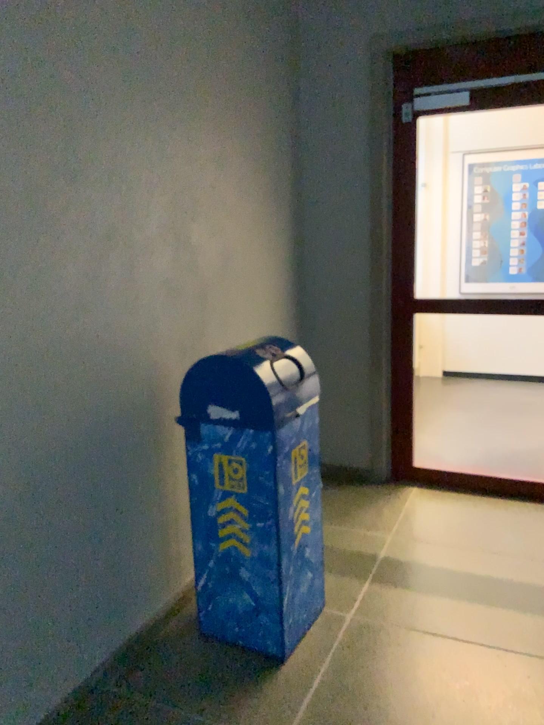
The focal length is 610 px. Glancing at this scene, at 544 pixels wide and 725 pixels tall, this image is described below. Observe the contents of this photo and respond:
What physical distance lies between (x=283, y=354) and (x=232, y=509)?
0.57m

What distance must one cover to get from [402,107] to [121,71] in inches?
68.0

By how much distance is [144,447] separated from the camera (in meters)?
2.29

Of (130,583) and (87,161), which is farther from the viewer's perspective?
(130,583)

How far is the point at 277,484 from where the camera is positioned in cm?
202

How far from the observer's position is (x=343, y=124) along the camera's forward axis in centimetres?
335

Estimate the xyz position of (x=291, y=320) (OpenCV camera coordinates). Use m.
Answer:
(0.12, -0.20, 3.52)

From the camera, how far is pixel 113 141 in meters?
2.01

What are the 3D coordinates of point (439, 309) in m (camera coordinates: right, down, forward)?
(0.97, -0.27, 3.53)

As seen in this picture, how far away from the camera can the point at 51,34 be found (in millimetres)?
1739

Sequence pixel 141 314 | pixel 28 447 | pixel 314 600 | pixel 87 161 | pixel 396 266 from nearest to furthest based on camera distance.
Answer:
pixel 28 447 < pixel 87 161 < pixel 141 314 < pixel 314 600 < pixel 396 266

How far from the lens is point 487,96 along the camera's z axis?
3082 millimetres

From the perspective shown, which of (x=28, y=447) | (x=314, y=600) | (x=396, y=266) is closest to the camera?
(x=28, y=447)

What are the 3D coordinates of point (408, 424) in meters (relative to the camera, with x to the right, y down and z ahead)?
(0.80, 0.41, 3.57)

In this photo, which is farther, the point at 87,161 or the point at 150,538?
the point at 150,538

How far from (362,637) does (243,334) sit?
1429 millimetres

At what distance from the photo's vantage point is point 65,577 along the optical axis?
191 centimetres

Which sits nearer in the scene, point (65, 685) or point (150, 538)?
point (65, 685)

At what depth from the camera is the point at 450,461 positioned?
392 centimetres

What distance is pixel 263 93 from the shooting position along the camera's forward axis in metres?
3.04

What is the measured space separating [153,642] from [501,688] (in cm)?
121

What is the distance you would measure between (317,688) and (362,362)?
1917mm

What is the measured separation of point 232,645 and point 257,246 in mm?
1810
